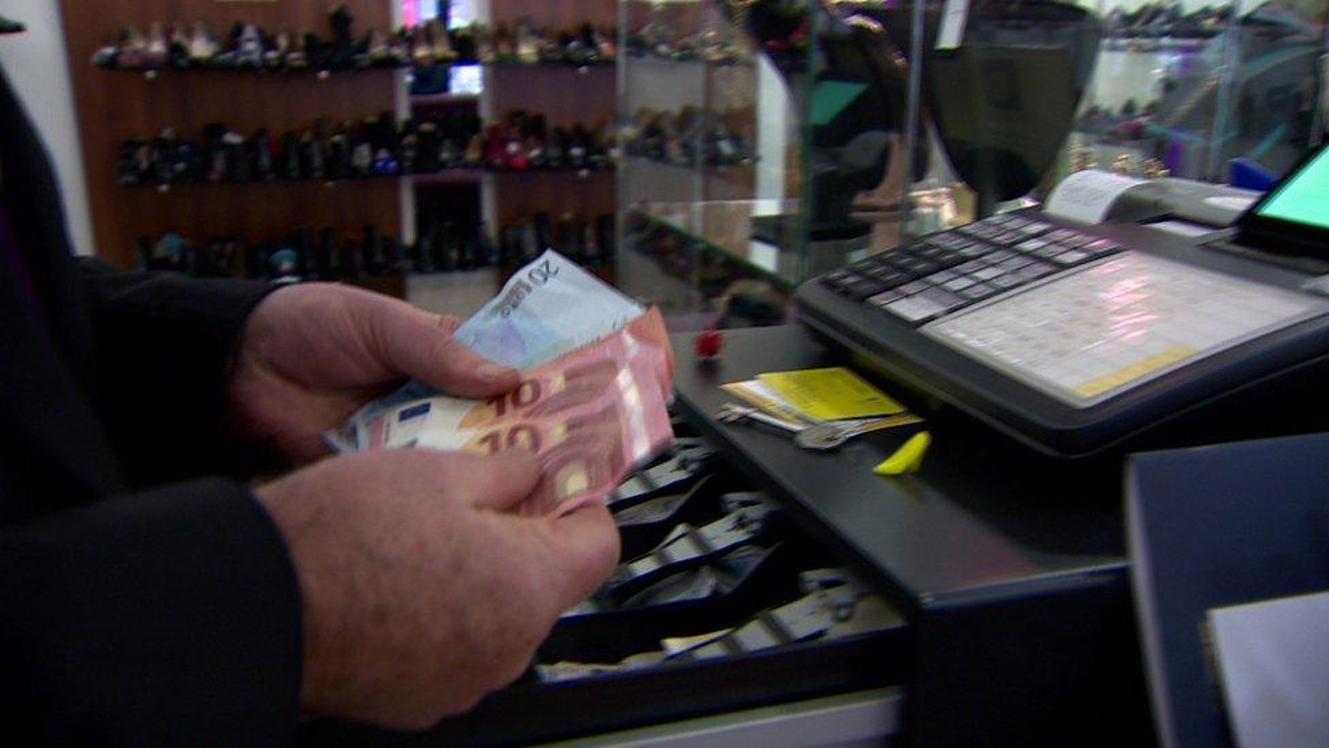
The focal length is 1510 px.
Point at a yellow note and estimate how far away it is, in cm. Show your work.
Location: (831, 394)
Endpoints: (757, 378), (903, 408)
Span in the image = √((903 − 757)² + (408 − 378)²) = 149 px
Actual span ≈ 6.7 cm
Depth = focal length × actual span ÷ span in the image = 1510 × 6.7 ÷ 149 = 67.9 cm
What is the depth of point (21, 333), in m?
0.48
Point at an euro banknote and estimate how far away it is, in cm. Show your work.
Location: (554, 417)
Endpoints: (350, 447), (666, 398)
Span in the image = √((666 − 350)² + (447 − 398)²) = 320 px
Actual span ≈ 12.4 cm
Depth = focal length × actual span ÷ span in the image = 1510 × 12.4 ÷ 320 = 58.5 cm
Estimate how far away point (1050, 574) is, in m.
0.52
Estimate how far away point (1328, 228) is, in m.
0.62
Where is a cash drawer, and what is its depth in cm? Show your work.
Location: (911, 544)
Endpoints: (305, 728), (1122, 564)
Span in the image = √((1122 − 305)² + (728 − 564)²) = 833 px
Actual span ≈ 29.0 cm
Depth = focal length × actual span ÷ span in the image = 1510 × 29.0 ÷ 833 = 52.6 cm
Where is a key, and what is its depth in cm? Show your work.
Location: (798, 431)
Endpoints: (721, 412), (866, 432)
Span in the image = √((866 − 721)² + (432 − 412)²) = 146 px
Actual span ≈ 6.2 cm
Depth = focal length × actual span ÷ span in the image = 1510 × 6.2 ÷ 146 = 64.1 cm
